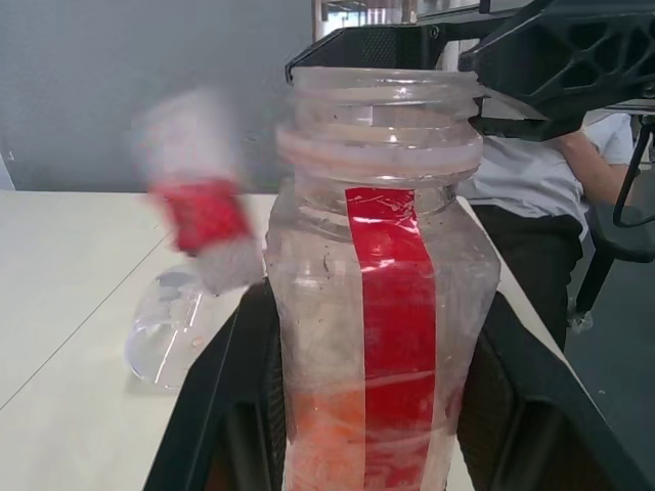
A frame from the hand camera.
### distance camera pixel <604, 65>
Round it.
7 cm

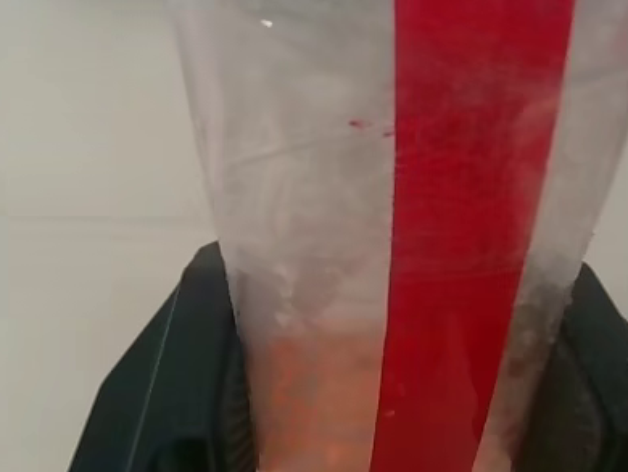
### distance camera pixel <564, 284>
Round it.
7 cm

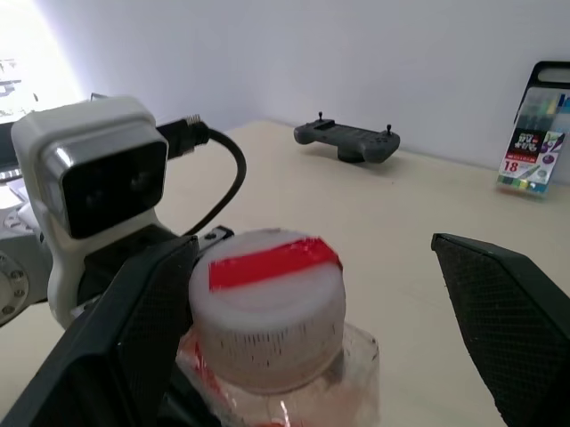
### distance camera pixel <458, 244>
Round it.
9 cm

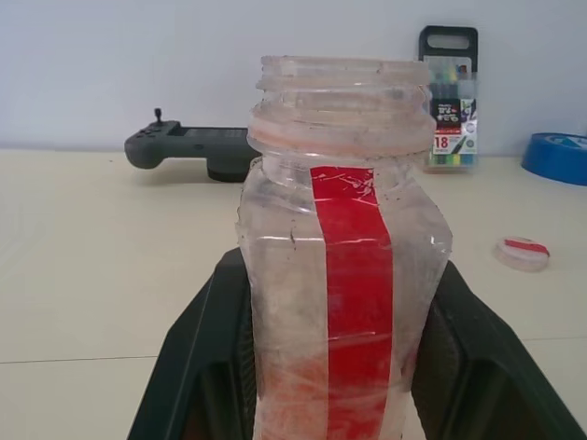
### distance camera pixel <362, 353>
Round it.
7 cm

